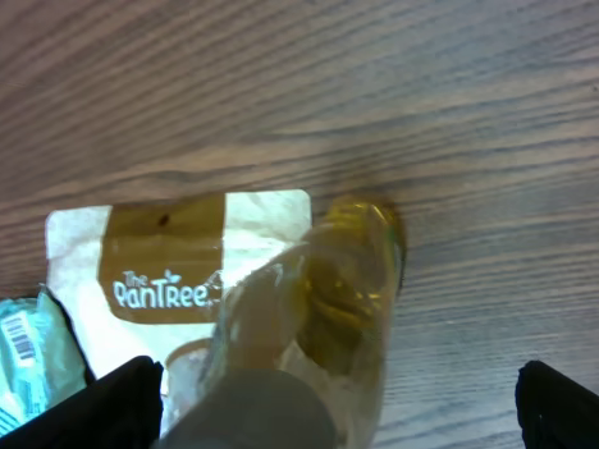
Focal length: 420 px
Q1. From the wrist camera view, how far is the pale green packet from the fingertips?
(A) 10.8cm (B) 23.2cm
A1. B

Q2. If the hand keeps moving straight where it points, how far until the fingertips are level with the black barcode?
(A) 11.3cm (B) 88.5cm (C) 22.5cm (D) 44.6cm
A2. A

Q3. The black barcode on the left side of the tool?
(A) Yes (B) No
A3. A

